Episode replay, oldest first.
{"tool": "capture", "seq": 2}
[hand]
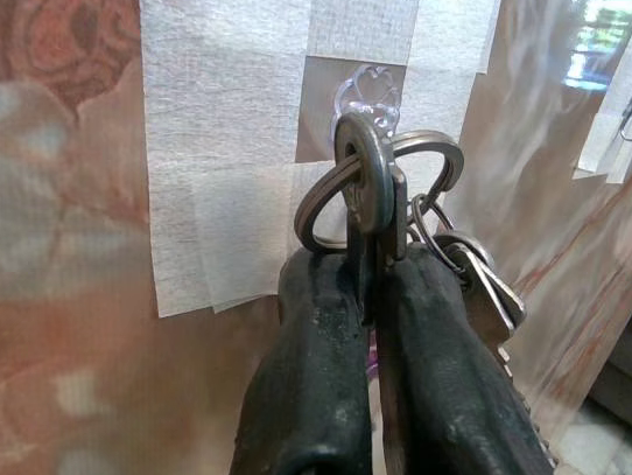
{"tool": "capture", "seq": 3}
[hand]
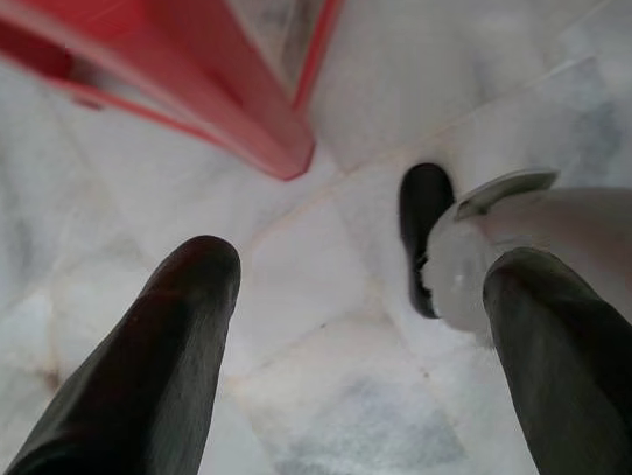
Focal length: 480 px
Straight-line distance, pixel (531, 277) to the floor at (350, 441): 0.603 metres.
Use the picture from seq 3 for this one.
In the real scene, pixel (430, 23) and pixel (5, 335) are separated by 0.716 metres, point to point.
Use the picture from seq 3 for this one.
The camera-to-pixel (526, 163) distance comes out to 0.574 metres.
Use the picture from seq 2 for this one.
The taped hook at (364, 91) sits 0.119 metres from the camera.
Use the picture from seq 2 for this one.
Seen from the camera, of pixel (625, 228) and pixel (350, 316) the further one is pixel (625, 228).
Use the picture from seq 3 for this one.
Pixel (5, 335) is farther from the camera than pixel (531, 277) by 0.593 metres.
